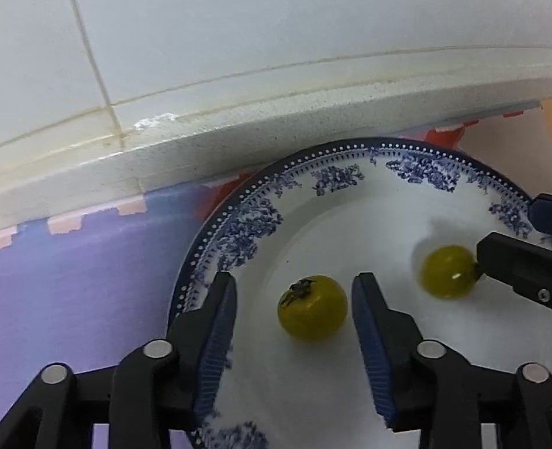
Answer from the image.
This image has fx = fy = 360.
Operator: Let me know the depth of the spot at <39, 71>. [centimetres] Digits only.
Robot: 12.8
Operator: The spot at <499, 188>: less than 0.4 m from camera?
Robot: Yes.
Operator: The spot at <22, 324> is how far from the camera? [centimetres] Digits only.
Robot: 15.7
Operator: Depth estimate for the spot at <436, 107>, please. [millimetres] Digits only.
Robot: 204
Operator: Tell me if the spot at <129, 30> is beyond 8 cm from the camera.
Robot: Yes.
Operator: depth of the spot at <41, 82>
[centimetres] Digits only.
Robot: 13.3
